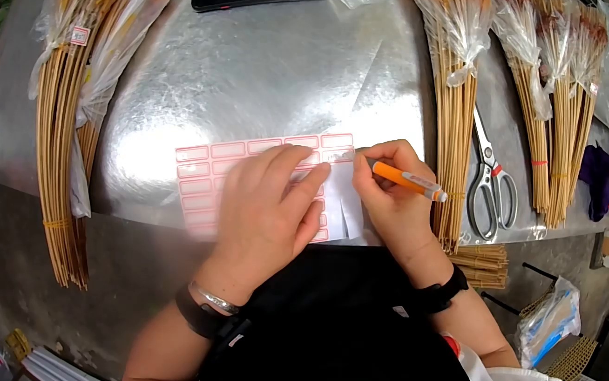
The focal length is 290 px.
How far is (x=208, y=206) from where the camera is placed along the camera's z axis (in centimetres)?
29.3

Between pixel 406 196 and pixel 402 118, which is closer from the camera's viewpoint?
pixel 406 196

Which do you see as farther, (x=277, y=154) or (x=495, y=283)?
(x=495, y=283)

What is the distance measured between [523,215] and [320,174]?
341 millimetres

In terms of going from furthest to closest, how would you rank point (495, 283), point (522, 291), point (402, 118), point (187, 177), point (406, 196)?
point (522, 291) > point (495, 283) > point (402, 118) > point (187, 177) > point (406, 196)

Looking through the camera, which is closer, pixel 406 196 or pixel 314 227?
pixel 406 196

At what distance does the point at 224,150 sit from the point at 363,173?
5.68 inches

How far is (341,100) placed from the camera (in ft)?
1.003

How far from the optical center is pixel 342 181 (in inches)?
12.24

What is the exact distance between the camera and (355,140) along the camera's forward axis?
31.1 centimetres

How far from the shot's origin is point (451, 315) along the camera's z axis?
10.41 inches

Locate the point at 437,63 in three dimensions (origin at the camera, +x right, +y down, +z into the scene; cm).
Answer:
(15.4, -15.2, 28.6)

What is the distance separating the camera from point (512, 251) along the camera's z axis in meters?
1.126

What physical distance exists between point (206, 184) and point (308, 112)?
0.439ft

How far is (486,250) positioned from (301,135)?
75.4 centimetres

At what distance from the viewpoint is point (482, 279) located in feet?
2.468

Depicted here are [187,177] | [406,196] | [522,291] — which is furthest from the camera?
[522,291]

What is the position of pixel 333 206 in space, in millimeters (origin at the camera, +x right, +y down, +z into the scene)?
(32, 18, 313)

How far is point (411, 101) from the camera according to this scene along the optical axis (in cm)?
31.5

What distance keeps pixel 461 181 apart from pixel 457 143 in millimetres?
46

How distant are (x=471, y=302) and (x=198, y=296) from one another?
29.6 cm

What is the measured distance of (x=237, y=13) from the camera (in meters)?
0.281

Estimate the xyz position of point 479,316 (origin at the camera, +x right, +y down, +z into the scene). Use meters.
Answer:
(0.192, 0.153, 0.261)
